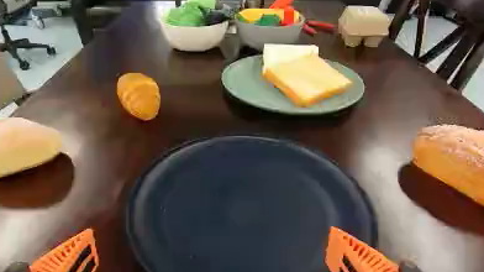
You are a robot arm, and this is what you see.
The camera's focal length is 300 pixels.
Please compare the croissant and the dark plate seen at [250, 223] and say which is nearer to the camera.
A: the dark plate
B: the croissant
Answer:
A
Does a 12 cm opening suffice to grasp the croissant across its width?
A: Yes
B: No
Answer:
A
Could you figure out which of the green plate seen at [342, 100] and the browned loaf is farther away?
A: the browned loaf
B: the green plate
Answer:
B
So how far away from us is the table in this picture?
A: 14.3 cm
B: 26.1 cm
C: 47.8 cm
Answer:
C
